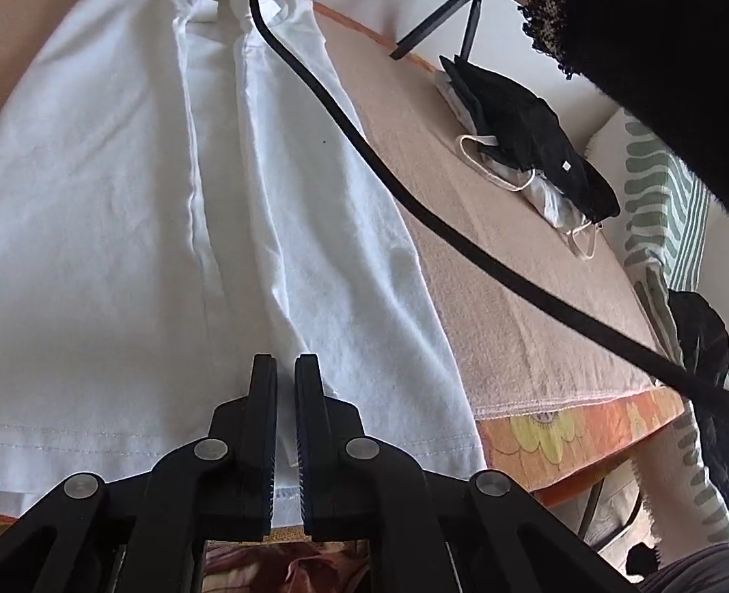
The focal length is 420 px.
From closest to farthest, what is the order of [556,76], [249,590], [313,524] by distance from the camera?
[313,524]
[249,590]
[556,76]

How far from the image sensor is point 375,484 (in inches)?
2.84

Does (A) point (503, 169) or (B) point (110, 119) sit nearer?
(B) point (110, 119)

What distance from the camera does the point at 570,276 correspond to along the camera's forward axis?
41.4 centimetres

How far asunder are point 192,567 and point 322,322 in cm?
11.7

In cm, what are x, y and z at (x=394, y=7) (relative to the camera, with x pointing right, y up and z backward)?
(6.8, 44.8, -55.0)

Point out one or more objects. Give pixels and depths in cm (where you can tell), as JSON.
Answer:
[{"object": "black cable", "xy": [426, 217]}, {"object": "white T-shirt", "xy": [130, 187], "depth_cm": 13.9}]

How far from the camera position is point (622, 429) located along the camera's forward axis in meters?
0.317

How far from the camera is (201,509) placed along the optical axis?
63 millimetres

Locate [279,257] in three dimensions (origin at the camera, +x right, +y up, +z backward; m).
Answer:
(-0.032, 0.015, -0.156)

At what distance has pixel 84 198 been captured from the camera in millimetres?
125

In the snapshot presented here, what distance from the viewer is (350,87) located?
33.1 cm

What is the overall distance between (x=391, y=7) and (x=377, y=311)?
59.0cm

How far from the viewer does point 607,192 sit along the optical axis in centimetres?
49.8

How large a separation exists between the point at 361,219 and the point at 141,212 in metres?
0.103

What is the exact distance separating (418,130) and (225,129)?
22.6 centimetres

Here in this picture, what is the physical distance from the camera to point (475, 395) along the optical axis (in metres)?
0.201

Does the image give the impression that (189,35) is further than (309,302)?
Yes
